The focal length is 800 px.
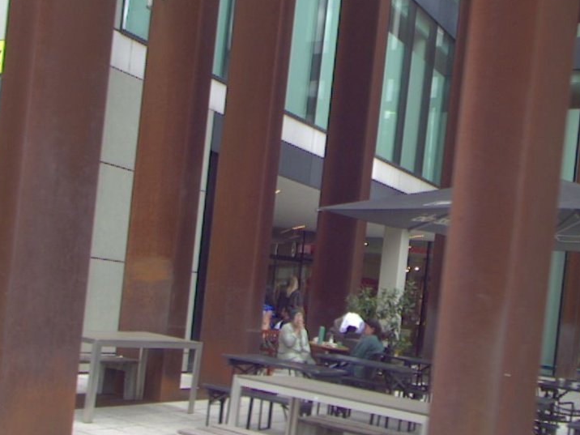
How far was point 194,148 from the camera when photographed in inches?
367

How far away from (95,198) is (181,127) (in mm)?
3010

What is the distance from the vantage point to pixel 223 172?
10848 mm

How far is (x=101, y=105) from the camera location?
6.42 m

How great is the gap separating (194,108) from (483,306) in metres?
6.08

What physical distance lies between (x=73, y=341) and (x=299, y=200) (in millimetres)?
11825

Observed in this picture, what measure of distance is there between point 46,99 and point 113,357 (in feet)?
13.1

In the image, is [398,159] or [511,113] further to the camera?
[398,159]

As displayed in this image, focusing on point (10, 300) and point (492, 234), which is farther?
point (10, 300)

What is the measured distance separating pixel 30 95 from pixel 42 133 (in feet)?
0.90

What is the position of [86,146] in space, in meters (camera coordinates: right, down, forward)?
(-1.58, -0.52, 6.28)

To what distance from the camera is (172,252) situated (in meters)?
9.14

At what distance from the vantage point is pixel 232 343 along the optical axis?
10450 millimetres

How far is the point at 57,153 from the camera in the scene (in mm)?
6039

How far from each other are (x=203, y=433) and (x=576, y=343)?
1461cm

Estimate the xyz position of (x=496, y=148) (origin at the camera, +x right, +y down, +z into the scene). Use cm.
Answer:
(102, -32, 398)

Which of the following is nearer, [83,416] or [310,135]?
[83,416]

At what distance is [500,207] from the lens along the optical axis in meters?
3.94

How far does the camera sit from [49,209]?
600cm

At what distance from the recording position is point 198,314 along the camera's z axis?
12812mm

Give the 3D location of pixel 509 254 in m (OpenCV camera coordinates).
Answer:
(1.06, 0.18, 3.87)

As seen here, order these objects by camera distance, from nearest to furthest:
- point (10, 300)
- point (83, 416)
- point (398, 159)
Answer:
point (10, 300), point (83, 416), point (398, 159)

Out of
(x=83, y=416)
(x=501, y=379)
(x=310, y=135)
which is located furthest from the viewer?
(x=310, y=135)
